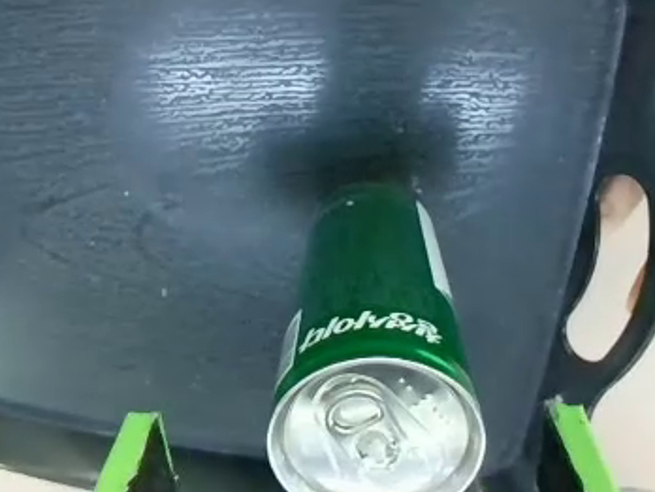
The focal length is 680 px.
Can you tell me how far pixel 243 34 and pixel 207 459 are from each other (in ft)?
0.716

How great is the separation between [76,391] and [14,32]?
0.620 feet

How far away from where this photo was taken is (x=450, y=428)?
0.151 metres

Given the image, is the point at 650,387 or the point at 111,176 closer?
the point at 111,176

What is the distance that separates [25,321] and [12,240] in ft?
0.151

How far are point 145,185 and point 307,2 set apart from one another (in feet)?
0.359

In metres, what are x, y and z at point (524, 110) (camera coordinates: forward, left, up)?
(0.277, -0.083, 0.057)

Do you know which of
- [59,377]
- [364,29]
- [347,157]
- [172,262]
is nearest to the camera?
[364,29]

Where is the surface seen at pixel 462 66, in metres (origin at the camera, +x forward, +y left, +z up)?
(0.272, -0.055, 0.074)

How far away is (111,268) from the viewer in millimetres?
322

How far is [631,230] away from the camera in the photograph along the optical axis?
17.86 inches

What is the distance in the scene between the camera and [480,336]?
0.319 metres

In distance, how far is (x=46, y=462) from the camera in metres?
0.346

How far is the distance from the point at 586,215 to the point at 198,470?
0.234 metres

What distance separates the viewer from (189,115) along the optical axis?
0.952ft

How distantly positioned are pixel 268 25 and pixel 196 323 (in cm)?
14.5

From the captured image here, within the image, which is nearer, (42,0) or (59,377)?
(42,0)

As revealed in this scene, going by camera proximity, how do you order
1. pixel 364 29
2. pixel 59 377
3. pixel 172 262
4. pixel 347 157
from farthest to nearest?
pixel 59 377
pixel 172 262
pixel 347 157
pixel 364 29

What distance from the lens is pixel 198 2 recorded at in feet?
0.889

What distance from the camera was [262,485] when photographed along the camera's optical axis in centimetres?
34.3

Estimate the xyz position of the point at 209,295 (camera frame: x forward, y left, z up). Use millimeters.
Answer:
(323, 56, -23)

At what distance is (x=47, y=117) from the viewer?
29.4 centimetres

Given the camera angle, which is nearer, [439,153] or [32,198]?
[439,153]
